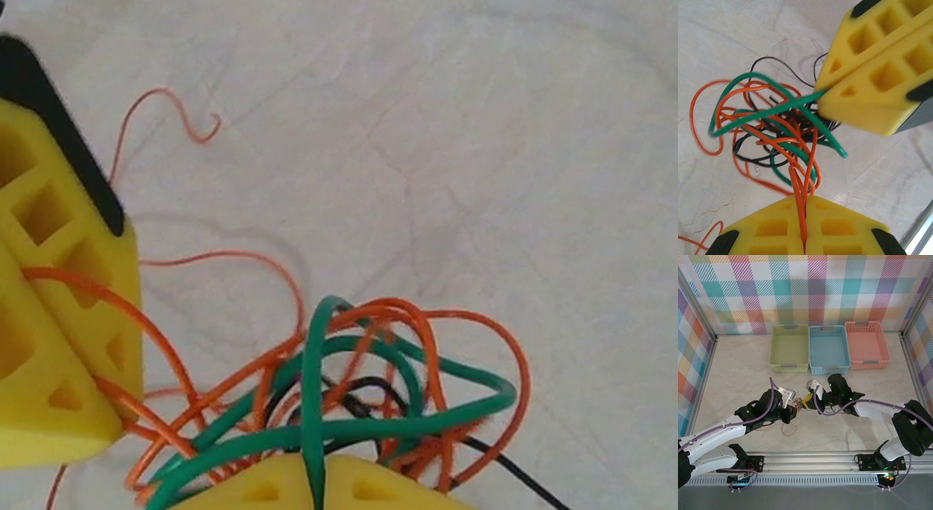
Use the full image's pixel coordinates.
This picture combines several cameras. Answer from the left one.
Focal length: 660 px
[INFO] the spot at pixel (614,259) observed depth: 243 millimeters
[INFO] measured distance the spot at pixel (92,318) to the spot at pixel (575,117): 237 millimeters
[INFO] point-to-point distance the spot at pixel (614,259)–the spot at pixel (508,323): 46 millimeters
